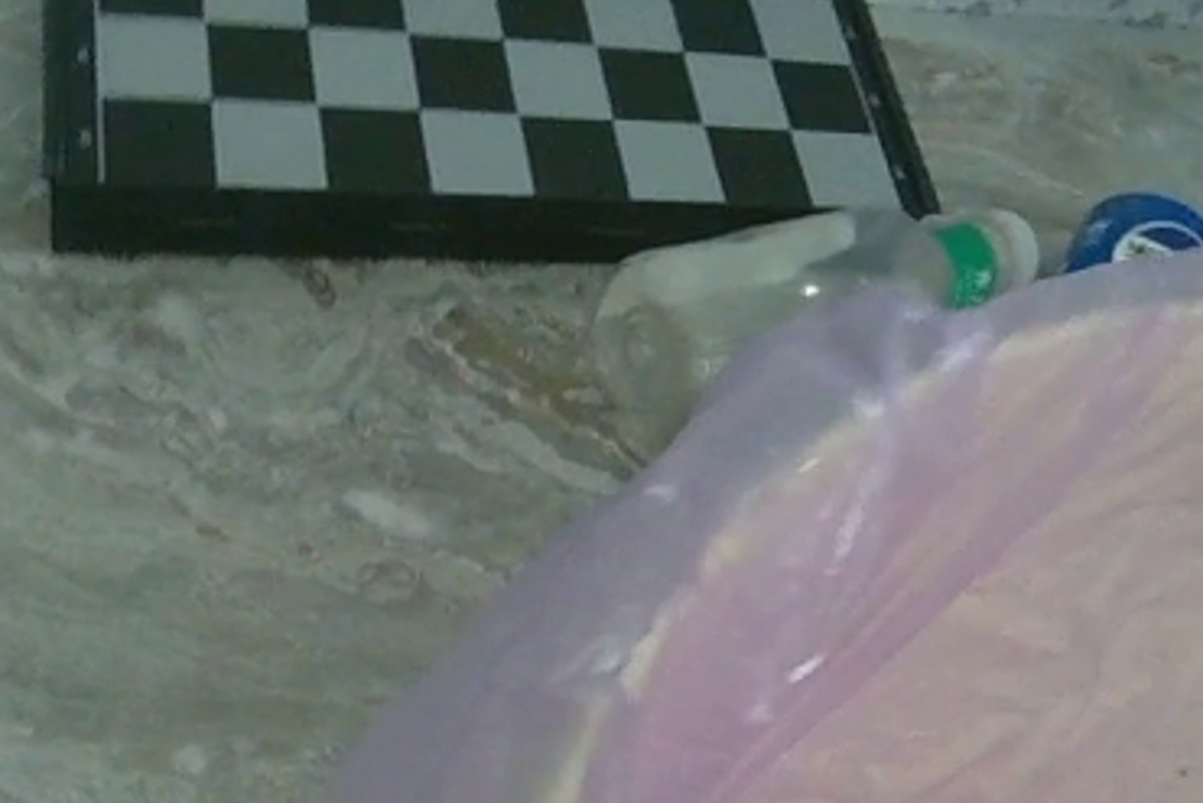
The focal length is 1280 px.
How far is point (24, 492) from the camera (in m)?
0.438
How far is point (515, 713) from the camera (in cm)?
12.4
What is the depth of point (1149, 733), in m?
0.255
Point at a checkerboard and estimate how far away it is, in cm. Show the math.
Location: (310, 56)
Edges: (46, 43), (879, 58)
Span in the image = √((879 - 46)² + (58 - 43)²) = 833 px
Physical span ≈ 35.1 cm
Depth = focal length × physical span / span in the image = 1280 × 35.1 / 833 = 53.9 cm
